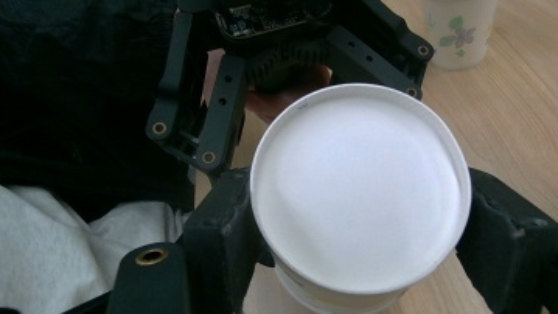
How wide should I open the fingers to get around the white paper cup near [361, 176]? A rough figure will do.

5cm or so.

